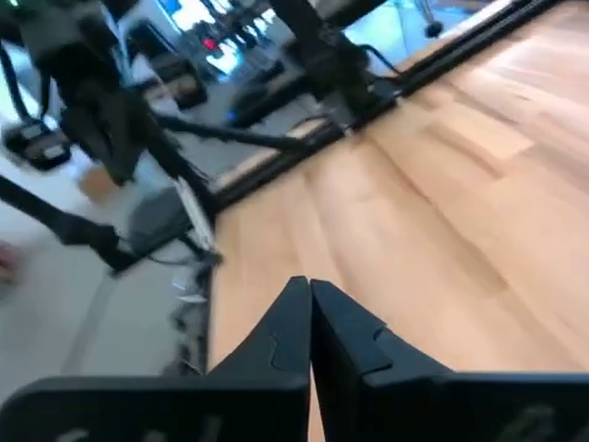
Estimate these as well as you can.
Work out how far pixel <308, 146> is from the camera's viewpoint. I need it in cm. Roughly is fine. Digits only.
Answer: 77
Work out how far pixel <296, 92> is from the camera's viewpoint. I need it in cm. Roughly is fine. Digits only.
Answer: 103
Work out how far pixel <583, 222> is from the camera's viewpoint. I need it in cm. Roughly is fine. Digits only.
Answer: 37
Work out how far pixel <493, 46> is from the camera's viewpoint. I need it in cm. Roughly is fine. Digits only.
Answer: 71
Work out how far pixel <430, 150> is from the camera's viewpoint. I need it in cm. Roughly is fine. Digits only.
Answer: 58
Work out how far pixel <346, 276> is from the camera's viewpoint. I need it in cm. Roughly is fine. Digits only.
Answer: 48
